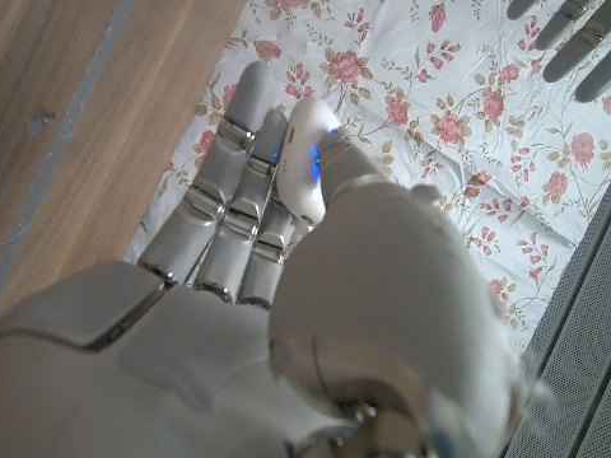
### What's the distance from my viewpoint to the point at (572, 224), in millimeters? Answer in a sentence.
I'd say 678 millimetres.

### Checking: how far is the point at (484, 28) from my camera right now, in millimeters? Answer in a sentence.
Its depth is about 604 millimetres.

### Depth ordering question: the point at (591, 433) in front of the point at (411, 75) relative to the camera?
no

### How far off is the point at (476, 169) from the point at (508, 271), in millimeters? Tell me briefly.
About 223 millimetres apart.

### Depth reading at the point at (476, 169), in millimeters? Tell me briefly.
Close to 624 millimetres.

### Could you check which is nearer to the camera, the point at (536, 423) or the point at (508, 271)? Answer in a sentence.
The point at (508, 271) is the nearer one.

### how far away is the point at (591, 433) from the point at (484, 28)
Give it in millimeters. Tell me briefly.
About 1289 millimetres.

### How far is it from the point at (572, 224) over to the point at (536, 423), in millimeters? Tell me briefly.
About 931 millimetres apart.

